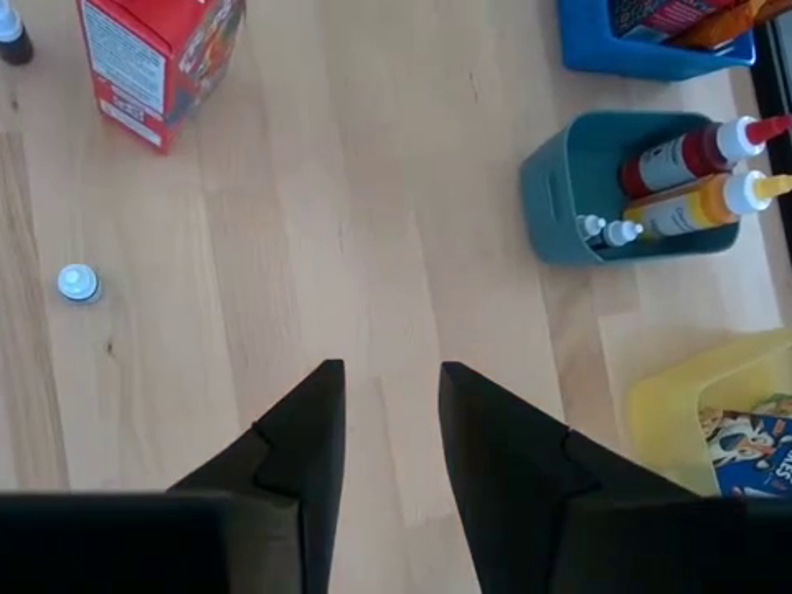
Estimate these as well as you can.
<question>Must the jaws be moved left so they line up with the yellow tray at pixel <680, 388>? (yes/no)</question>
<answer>No.</answer>
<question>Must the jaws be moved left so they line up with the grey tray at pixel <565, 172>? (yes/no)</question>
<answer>No.</answer>
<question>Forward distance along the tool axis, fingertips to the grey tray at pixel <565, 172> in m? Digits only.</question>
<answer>0.255</answer>
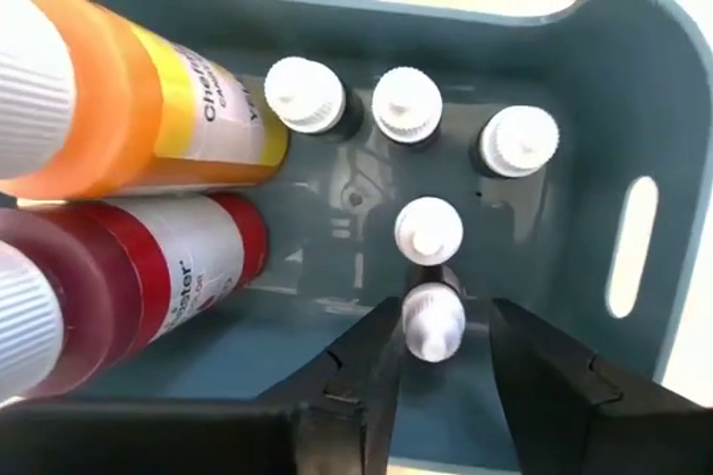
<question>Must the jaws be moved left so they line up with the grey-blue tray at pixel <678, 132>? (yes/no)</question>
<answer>No.</answer>
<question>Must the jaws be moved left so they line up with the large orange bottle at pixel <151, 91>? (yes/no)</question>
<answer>Yes.</answer>
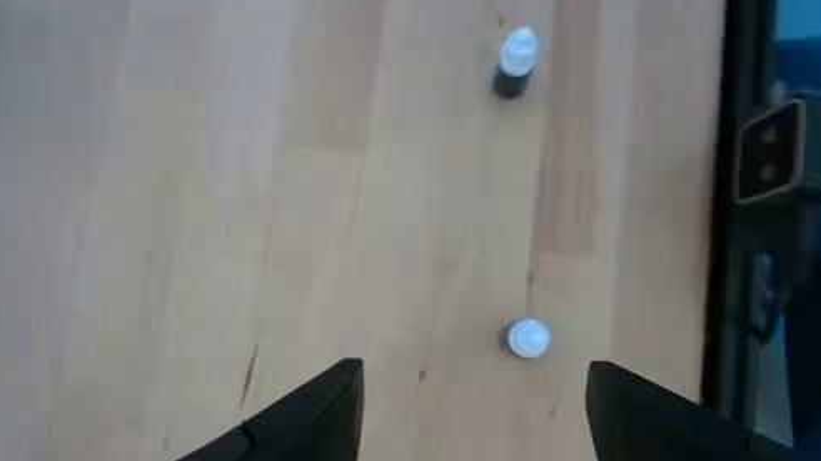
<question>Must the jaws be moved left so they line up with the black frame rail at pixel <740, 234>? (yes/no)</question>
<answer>No.</answer>
